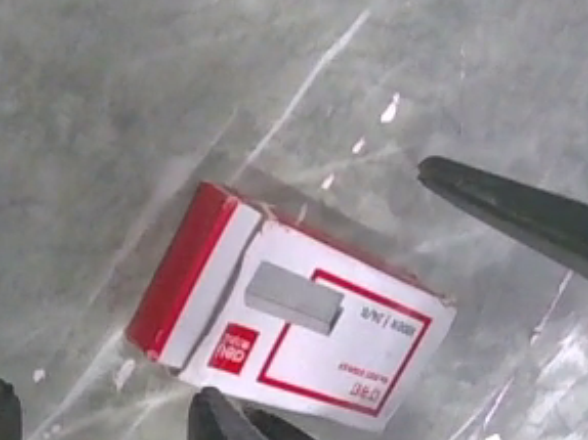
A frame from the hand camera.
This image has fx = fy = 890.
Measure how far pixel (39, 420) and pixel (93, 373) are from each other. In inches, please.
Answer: 0.6
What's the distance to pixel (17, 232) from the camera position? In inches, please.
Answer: 6.1
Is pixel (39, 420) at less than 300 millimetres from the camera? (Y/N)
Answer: Y.
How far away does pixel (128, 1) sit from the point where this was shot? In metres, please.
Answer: 0.154
